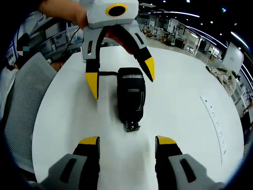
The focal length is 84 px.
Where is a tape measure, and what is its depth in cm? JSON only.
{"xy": [131, 96], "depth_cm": 12.2}
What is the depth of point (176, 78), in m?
0.277
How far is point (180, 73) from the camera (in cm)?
30.6
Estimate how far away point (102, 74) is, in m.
0.258
